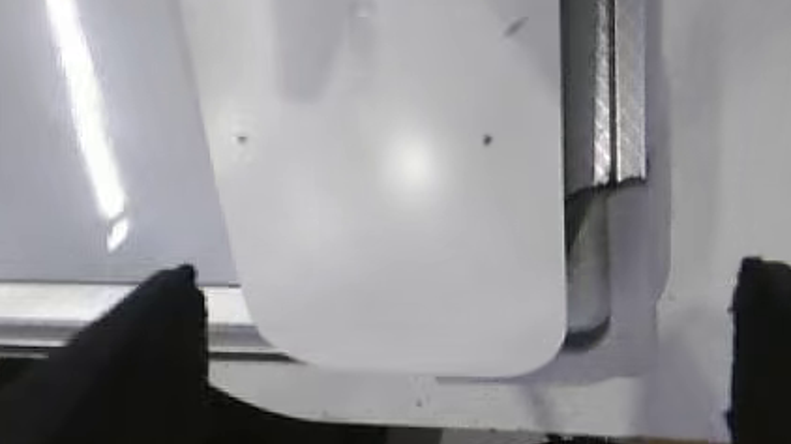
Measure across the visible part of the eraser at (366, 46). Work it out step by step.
Real span ≈ 6.1 cm
Edges: (191, 49), (559, 43)
Span in the image = √((559 - 191)² + (49 - 43)²) = 368 px
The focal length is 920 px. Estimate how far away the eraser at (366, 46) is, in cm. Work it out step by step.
Depth = focal length × real span / span in the image = 920 × 6.1 / 368 = 15.2 cm
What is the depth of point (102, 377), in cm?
8.8
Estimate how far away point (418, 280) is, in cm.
16.8
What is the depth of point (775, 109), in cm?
18.9
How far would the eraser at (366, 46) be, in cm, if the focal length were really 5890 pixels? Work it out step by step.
Depth = focal length × real span / span in the image = 5890 × 6.1 / 368 = 97.6 cm
